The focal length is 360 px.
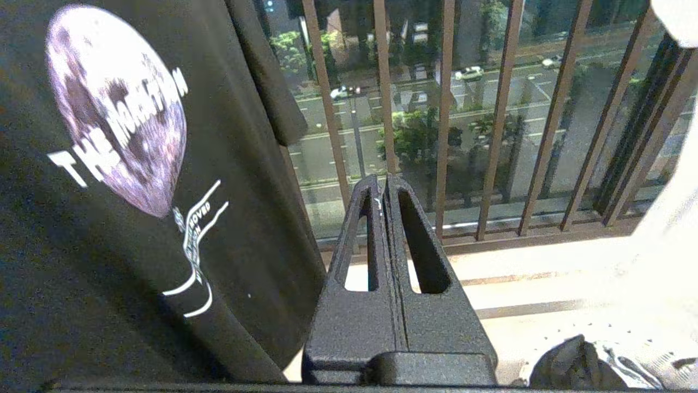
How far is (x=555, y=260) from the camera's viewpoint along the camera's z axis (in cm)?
110.6

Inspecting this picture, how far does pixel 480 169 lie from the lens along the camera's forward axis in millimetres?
1101

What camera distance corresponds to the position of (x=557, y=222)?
118.1cm

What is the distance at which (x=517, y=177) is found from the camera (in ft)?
3.643

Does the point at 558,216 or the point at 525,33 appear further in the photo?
the point at 558,216

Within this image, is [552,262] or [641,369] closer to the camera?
[641,369]

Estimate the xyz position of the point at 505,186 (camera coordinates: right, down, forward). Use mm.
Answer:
(496, -45, 1132)

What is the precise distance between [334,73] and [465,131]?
1.346ft

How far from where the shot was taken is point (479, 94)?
95.3cm

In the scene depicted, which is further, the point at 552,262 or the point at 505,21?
the point at 552,262

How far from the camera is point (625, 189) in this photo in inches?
43.59

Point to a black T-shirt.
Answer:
[137,191]

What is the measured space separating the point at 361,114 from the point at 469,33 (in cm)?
33.1

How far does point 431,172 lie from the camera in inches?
43.89

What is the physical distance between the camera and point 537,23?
0.829 m

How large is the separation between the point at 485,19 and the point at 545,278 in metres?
0.760

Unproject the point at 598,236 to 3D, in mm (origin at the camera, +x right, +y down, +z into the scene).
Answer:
(798, 113, 1132)

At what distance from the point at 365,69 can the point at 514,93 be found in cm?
40.7
